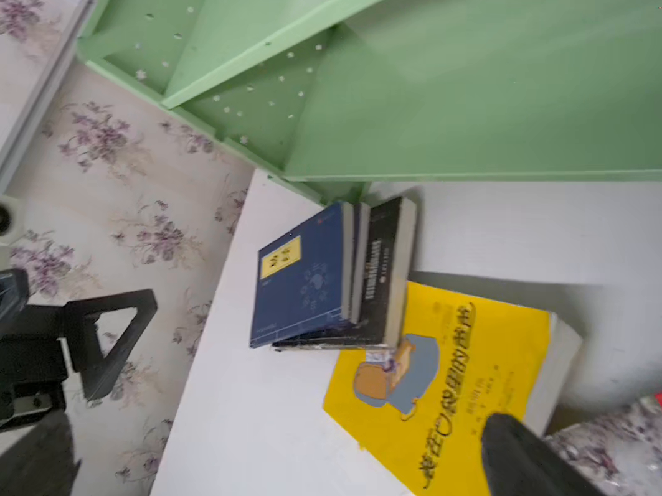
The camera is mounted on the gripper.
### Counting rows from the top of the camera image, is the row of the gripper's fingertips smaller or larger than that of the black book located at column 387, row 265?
The row number is larger for the gripper's fingertips.

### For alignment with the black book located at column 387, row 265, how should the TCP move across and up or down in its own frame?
To line the gripper up with the black book located at column 387, row 265 in its own frame, it should move 116 millimetres right and 160 millimetres down.

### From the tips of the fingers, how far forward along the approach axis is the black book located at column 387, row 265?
Measured along the approach axis, the fingertips are short of the black book located at column 387, row 265 by 290 millimetres.

